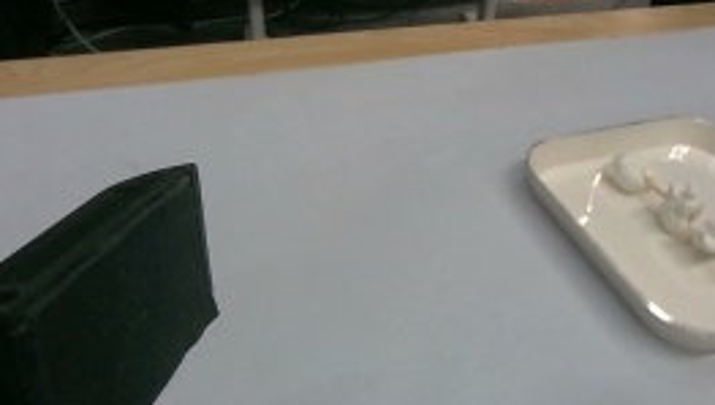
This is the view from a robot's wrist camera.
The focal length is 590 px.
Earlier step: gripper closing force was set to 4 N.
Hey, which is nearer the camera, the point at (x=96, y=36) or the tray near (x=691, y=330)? the tray near (x=691, y=330)
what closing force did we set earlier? 4 N
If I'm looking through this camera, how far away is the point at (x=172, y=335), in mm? about 84 mm
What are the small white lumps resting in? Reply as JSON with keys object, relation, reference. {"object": "small white lumps", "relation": "in", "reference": "cream dish"}
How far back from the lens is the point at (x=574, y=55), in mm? about 462 mm
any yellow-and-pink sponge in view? No, there's no yellow-and-pink sponge in view.
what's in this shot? A dark, boxy object and a shiny cream dish with small white lumps in it sit on a pale surface with a wood-coloured strip along the far edge.
